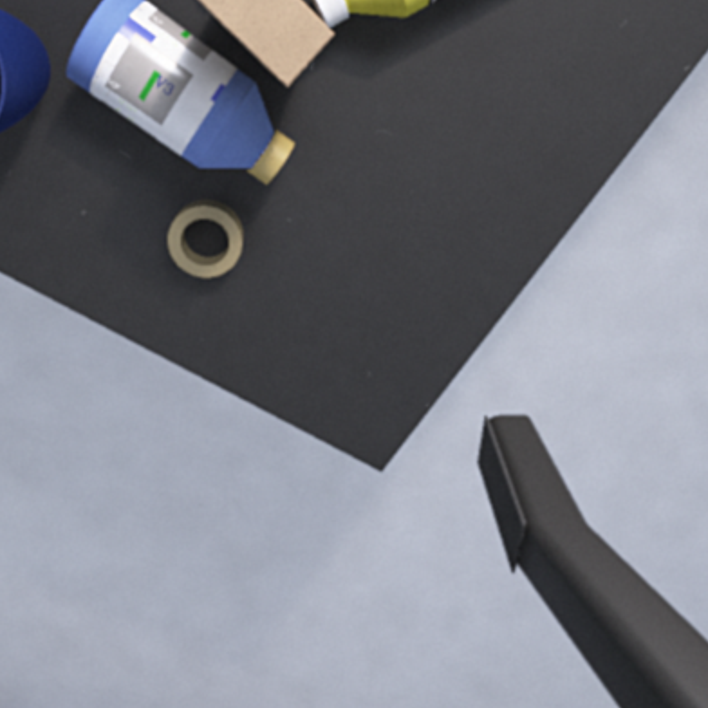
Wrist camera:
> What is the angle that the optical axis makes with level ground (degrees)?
64
